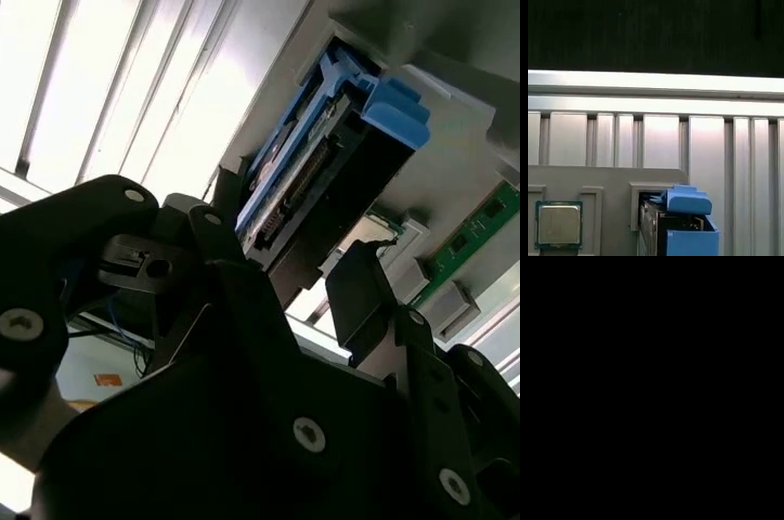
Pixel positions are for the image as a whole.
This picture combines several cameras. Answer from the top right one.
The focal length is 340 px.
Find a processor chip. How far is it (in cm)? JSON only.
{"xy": [558, 224], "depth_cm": 26.0}
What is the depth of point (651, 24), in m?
1.089
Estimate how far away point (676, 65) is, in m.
1.082
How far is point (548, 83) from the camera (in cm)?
28.5
